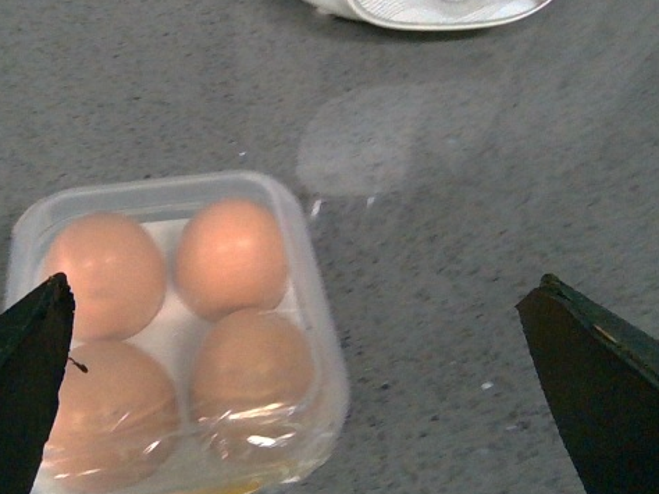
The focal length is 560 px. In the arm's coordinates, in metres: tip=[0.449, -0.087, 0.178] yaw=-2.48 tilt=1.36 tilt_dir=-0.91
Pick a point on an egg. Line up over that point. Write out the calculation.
Egg: at (230, 266)
Going straight down, the gripper lands at: (268, 461)
Gap right in the picture ≈ -0.012 m
Gap up in the picture ≈ 0.053 m
Picture right, in the arm's axes = (cos(yaw), sin(yaw)) = (cos(-2.48), sin(-2.48)) = (-0.789, -0.614)
Picture up, in the arm's axes = (-sin(yaw), cos(yaw)) = (0.614, -0.789)
Move = gap right * picture right + gap up * picture up = -0.012 * (-0.789, -0.614) + 0.053 * (0.614, -0.789) = (0.042, -0.034) m
Goal = tip + move = (0.449, -0.087) + (0.042, -0.034) = (0.491, -0.121) m
Length of the move = sqrt(0.042^2 + (-0.034)^2) = 0.054 m
Lined up to begin with (within 0.02 m)? 0.054 >= 0.02, so no
